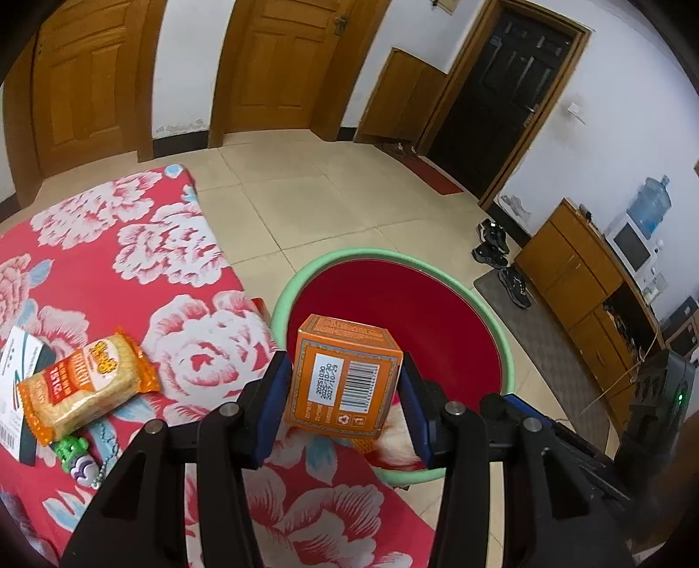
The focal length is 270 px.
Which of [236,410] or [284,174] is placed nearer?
[236,410]

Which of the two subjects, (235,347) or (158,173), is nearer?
(235,347)

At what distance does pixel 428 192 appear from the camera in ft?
5.809

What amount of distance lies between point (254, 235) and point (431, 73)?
2.030m

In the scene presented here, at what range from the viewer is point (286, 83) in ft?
4.730

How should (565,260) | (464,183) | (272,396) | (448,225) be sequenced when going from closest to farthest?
(272,396) → (565,260) → (448,225) → (464,183)

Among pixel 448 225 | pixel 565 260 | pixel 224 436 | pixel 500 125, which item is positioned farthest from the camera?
pixel 500 125

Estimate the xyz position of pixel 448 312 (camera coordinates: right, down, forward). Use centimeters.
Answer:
(12.8, 3.0, 32.0)

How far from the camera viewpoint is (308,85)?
155.4 cm

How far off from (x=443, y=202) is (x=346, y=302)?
66.74 inches

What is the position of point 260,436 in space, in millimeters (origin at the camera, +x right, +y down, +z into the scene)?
(-26, 45, 70)

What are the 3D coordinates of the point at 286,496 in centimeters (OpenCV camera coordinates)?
(-3.2, 11.2, 11.0)

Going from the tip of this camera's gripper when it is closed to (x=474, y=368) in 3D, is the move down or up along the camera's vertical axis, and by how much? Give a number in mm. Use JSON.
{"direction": "down", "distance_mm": 60}

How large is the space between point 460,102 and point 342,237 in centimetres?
197.3

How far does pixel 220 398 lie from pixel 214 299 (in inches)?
2.78

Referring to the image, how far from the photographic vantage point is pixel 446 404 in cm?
7.9

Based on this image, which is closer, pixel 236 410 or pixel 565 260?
pixel 236 410

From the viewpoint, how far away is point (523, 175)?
1.625m

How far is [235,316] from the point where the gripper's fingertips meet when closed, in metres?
0.087

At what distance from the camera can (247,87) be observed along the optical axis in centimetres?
129.9

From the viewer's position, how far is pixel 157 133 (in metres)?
1.022

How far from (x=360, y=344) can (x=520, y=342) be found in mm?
1316

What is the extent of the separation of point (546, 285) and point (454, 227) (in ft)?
2.286

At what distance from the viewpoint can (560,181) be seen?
54.91 inches

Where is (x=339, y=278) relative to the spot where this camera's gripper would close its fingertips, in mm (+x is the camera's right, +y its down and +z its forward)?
(-7, -46, 162)

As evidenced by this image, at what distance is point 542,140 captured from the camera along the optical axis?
4.528ft

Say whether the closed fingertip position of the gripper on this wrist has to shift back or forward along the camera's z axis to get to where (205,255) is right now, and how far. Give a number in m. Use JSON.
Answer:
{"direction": "forward", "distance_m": 0.063}
